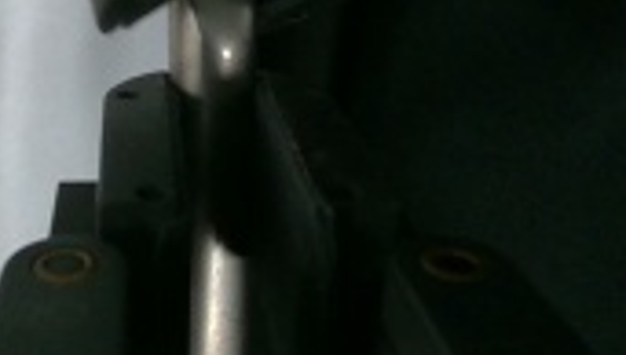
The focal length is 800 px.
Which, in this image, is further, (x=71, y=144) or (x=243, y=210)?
(x=71, y=144)

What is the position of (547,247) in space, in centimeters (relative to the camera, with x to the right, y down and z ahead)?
(5.8, 1.7, 22.2)

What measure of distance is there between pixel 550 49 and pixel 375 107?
4.5 cm

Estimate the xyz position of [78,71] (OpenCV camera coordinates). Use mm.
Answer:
(-44, -20, 146)

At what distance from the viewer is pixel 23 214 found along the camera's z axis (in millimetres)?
149

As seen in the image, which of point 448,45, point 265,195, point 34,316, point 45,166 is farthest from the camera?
point 448,45

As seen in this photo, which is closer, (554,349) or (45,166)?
(554,349)

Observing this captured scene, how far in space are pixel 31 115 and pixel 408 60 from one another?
97mm

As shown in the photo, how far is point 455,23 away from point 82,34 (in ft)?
0.318

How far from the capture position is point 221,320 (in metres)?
0.095

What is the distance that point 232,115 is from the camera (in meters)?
0.088

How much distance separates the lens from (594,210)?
0.223 meters

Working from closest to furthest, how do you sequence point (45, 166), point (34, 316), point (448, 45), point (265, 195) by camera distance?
point (34, 316) < point (265, 195) < point (45, 166) < point (448, 45)

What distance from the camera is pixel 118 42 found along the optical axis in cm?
14.8

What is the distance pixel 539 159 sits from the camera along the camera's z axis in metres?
0.215

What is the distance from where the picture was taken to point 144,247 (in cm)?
6.9

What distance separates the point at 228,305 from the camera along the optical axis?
9.4cm

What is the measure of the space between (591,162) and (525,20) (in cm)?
4.1

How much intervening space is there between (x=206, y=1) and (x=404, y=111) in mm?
123

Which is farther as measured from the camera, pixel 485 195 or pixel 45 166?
pixel 485 195

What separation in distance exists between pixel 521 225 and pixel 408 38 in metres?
0.056

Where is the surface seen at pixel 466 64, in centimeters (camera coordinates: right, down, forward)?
(3.7, -2.8, 20.5)

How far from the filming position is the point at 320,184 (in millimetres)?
74
